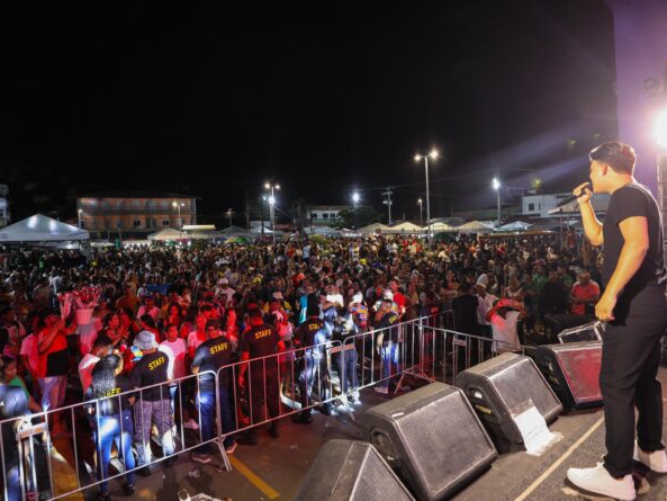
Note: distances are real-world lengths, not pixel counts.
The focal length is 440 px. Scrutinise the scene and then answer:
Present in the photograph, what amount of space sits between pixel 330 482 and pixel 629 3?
32.6ft

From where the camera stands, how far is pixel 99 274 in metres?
15.3

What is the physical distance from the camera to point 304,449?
5472mm

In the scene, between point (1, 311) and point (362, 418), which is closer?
point (362, 418)

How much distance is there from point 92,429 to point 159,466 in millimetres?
892

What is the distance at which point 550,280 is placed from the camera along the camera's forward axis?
34.3ft

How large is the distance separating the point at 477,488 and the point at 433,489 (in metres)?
0.39

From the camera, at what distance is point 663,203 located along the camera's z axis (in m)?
6.12

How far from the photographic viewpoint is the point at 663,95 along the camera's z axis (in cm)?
760

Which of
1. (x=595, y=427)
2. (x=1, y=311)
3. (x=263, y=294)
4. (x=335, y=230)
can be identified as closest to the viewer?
(x=595, y=427)

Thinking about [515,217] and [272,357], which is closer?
[272,357]

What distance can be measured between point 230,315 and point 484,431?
5.63 meters

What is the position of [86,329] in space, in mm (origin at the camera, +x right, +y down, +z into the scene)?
(-4460, 1419, 7912)

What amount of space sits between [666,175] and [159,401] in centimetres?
713

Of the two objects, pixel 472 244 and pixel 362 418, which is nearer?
pixel 362 418

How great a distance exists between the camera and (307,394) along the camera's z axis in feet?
21.2

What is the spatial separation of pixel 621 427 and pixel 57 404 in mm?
6564

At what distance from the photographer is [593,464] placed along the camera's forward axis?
2984 millimetres

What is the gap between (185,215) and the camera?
254 ft

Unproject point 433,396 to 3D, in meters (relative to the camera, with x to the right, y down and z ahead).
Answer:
(0.70, 1.03, 3.12)

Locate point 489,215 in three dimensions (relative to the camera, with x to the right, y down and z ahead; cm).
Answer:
(2502, -558, 7118)

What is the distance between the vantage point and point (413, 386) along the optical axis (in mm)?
7743

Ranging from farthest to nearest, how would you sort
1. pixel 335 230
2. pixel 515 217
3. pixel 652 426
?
pixel 335 230 > pixel 515 217 > pixel 652 426
